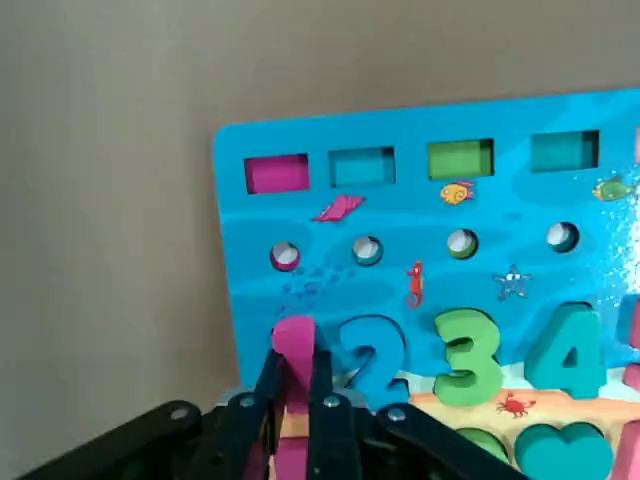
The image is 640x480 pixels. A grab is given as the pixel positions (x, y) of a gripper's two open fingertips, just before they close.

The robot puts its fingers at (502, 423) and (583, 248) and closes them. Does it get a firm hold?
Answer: No

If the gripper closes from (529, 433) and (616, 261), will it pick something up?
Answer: Yes

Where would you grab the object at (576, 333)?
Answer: [[534, 415], [602, 278]]

